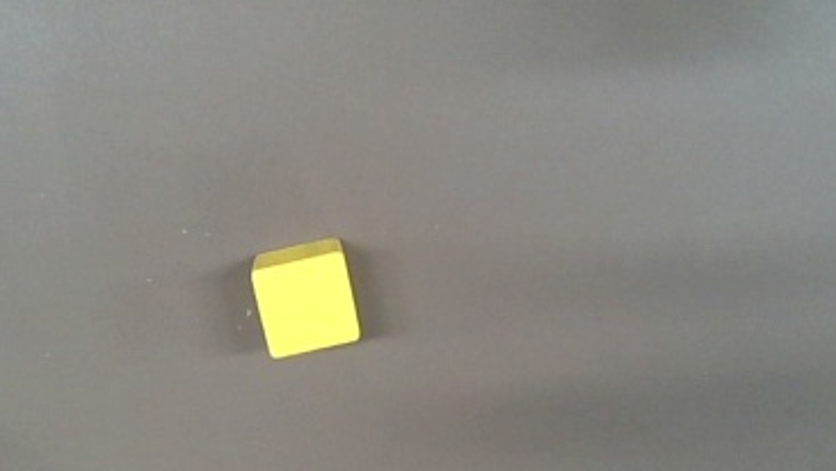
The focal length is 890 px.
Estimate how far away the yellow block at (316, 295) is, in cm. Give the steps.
Real span ≈ 4.9 cm
Endpoints: (258, 309), (349, 288)
Apparent span = √((349 - 258)² + (309 - 288)²) = 93 px
Distance from the camera = focal length · real span / apparent span = 890 · 4.9 / 93 = 46.9 cm
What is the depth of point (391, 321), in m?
0.520
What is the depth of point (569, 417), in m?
0.537
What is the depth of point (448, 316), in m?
0.520
